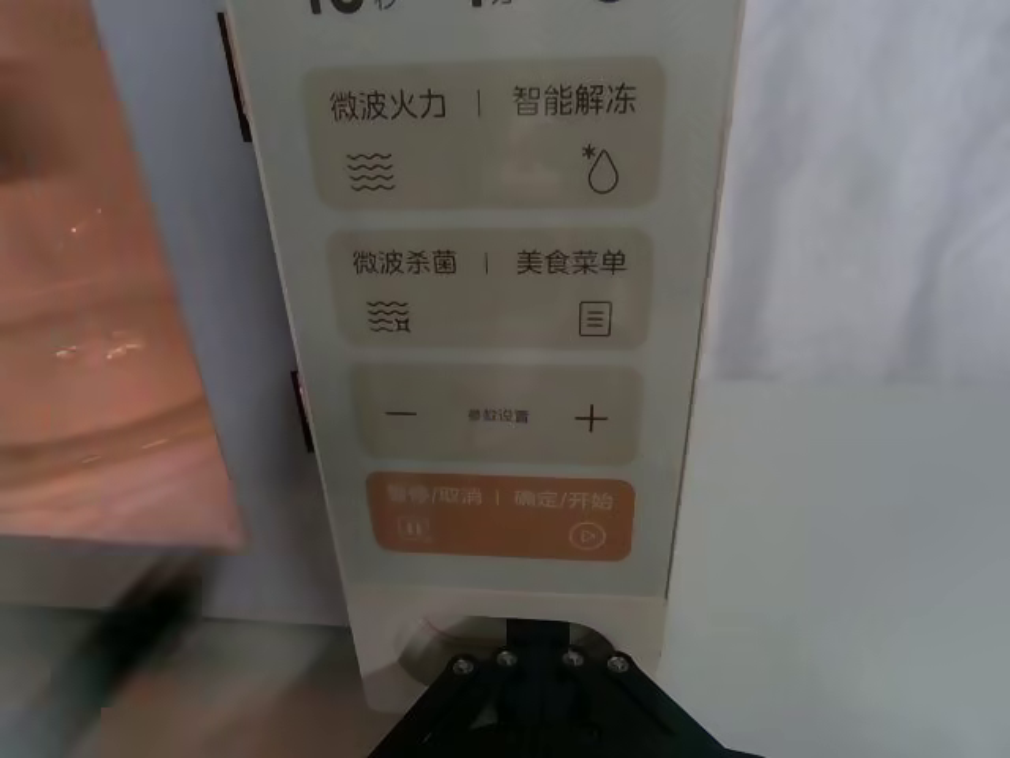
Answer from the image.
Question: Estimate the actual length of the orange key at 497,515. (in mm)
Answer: 58

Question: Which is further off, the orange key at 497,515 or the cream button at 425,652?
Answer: cream button

